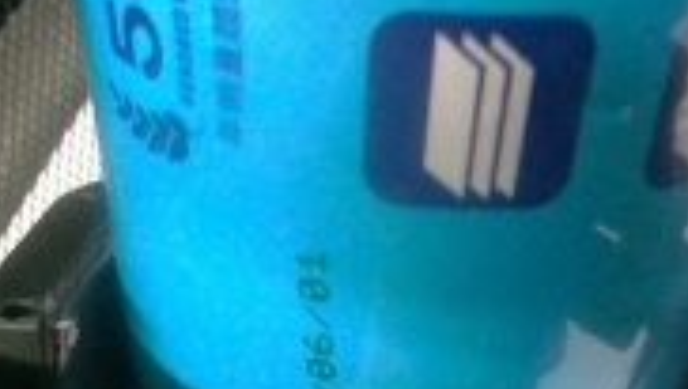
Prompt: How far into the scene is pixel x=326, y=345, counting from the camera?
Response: About 0.064 m.

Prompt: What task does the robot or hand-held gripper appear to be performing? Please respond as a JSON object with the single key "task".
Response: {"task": "handling or approaching a blue packaged item at close range"}

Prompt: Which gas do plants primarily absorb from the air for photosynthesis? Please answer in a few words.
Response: Carbon dioxide.

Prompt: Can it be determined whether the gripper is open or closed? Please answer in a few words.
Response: Not clearly discernible from this view.

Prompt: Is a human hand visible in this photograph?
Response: No, there is no human hand visible in the photograph.

